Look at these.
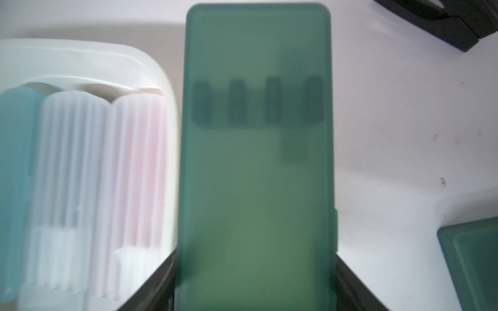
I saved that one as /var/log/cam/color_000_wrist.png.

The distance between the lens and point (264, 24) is 3.2 in.
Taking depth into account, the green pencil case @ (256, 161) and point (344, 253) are 6.0 in apart.
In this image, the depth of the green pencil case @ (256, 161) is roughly 3.1 in.
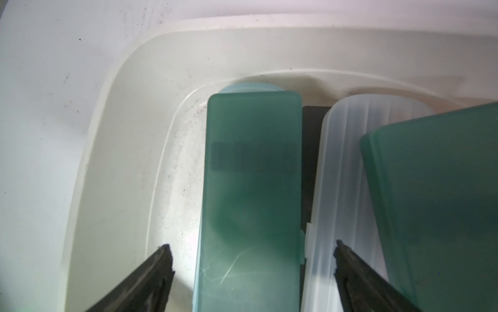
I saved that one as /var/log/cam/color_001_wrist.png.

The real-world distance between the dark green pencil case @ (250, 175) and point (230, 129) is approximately 1.3 in.
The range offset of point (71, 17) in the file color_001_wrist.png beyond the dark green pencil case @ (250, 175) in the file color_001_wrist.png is 5.1 in.
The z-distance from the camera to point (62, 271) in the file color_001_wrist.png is 5.1 in.
